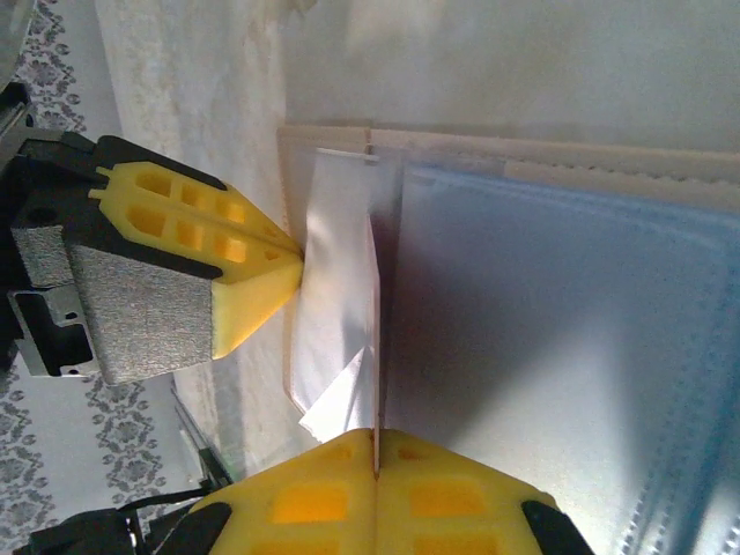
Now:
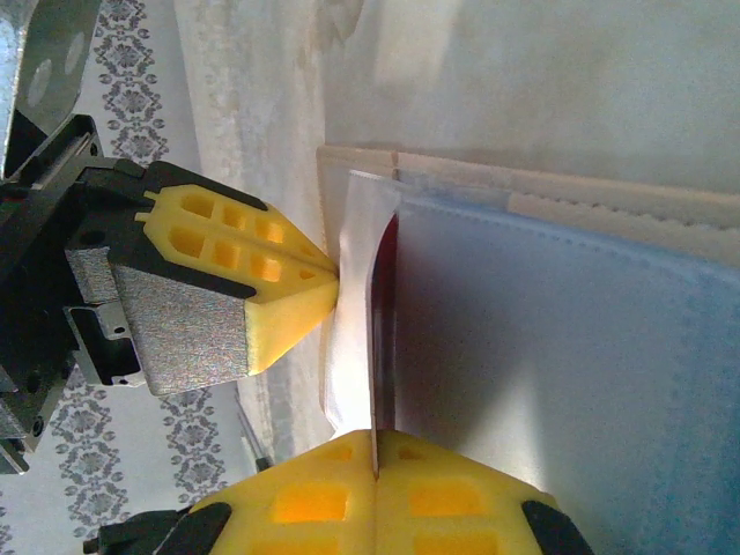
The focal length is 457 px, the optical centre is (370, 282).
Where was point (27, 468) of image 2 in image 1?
out of view
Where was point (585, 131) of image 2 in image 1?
[558, 100]
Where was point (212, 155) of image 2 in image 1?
[139, 134]
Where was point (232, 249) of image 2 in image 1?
[195, 229]
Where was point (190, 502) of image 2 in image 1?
[125, 502]
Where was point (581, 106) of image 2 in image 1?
[554, 78]
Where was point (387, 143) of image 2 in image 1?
[353, 116]
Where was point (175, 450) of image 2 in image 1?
[106, 449]
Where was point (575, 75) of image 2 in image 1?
[548, 49]
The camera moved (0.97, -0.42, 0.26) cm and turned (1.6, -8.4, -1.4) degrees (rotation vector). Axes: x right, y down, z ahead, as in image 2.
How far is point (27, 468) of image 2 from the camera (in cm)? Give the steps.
In image 1: out of view, so can't triangulate
Depth by eye ~ 12.9 cm
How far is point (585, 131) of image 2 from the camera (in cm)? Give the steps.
In image 1: (558, 100)
Lens distortion: small
Corrected for the turn = (558, 100) rotated by (-1.6, 8.4, 1.4) degrees = (644, 107)
Shift in x = 644 - 585 = 59 px
Pixels from centre = 644 - 370 = 274 px
Depth = (focal length * move right - pixels from centre * move ahead) / shift = (457 * 0.97 - 274 * 0.26) / 59 = (443.29 - 71.24) / 59 = 372.05 / 59 = 6.3 cm
